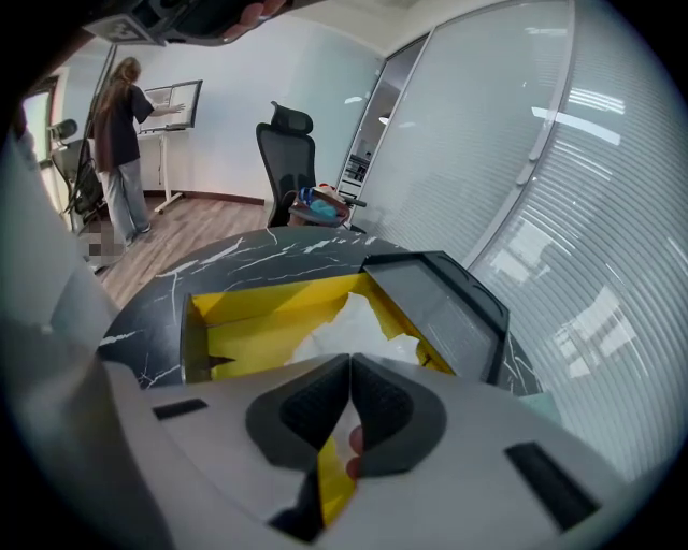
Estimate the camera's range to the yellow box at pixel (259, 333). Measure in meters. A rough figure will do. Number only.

0.15

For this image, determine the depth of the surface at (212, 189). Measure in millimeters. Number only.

1582

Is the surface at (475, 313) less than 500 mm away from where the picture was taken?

yep

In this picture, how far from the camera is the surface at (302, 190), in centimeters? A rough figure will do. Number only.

73

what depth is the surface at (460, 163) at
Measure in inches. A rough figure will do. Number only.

20

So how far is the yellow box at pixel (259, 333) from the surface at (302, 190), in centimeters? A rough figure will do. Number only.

76

